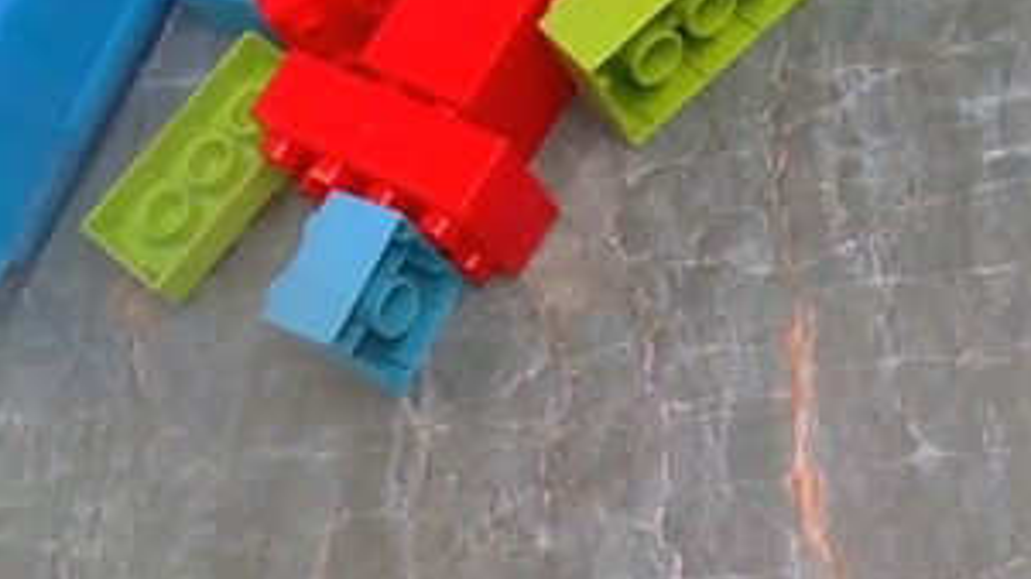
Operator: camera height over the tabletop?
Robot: The camera is at 25.8 cm.
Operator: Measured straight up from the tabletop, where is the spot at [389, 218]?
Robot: Its height is 3.2 cm.
